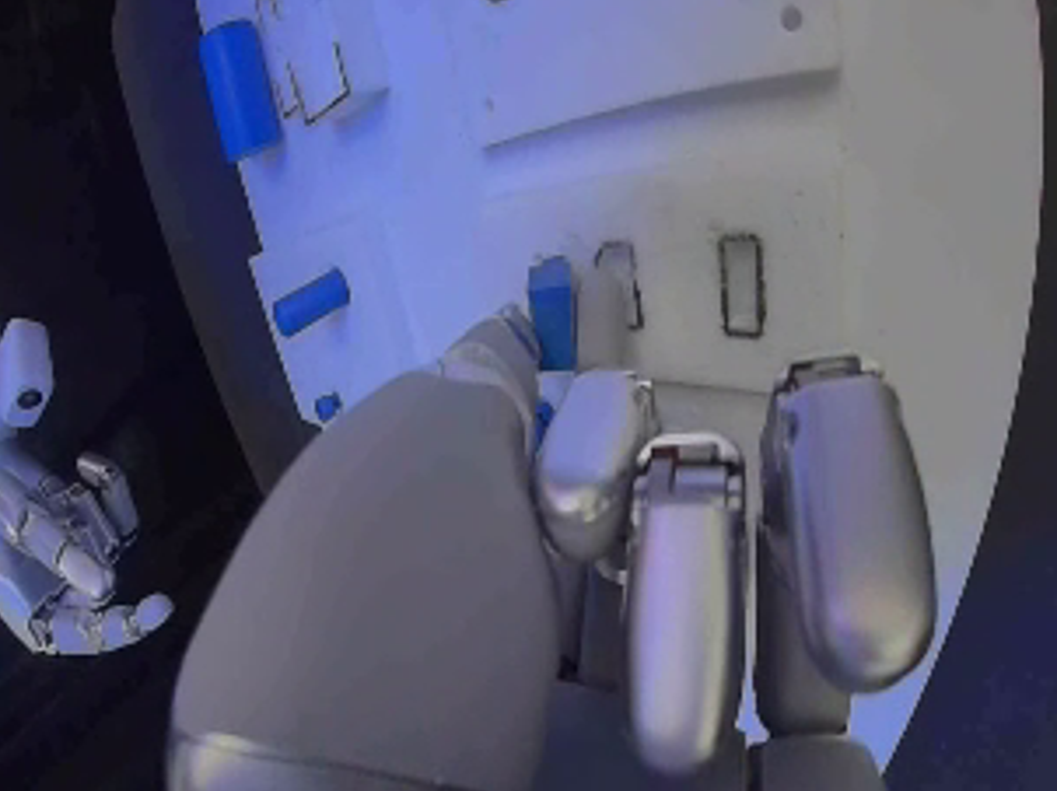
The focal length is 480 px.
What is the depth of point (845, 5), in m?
0.076
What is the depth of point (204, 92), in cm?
26.4
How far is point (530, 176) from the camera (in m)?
0.147
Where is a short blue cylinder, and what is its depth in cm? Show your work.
Pixel: (232, 57)
Endpoints: (223, 26), (256, 152)
Apparent size = sqrt((256 - 223)^2 + (152 - 26)^2) = 130 px
Physical size: about 5.5 cm
Depth = focal length * physical size / apparent size = 480 * 5.5 / 130 = 20.3 cm
